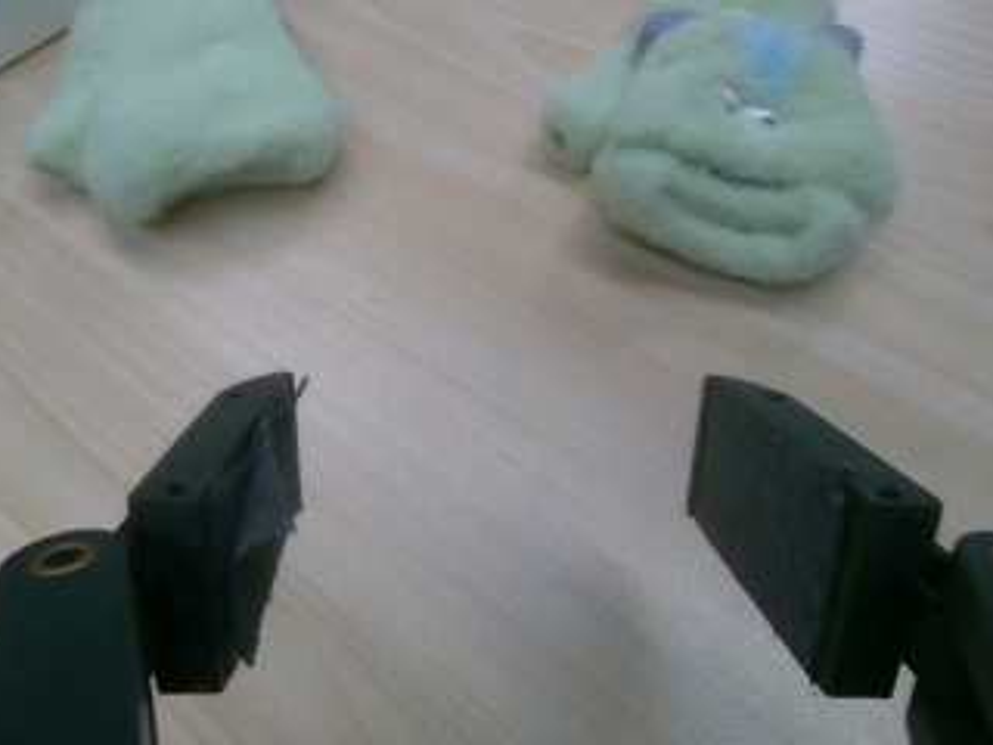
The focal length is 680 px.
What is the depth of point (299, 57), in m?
0.200
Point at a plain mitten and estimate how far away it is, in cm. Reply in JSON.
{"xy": [184, 103], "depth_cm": 17.9}
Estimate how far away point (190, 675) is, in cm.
6.8
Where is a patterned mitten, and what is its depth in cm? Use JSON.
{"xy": [736, 138], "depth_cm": 15.4}
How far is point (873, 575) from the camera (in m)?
0.067
